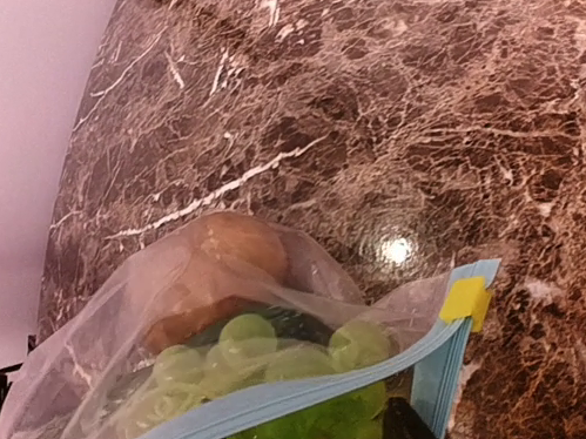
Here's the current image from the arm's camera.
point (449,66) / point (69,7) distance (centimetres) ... 75
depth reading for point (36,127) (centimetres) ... 58
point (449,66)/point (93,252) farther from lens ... point (93,252)
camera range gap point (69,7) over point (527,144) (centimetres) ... 47
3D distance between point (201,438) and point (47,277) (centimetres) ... 57
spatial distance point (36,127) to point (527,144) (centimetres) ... 70
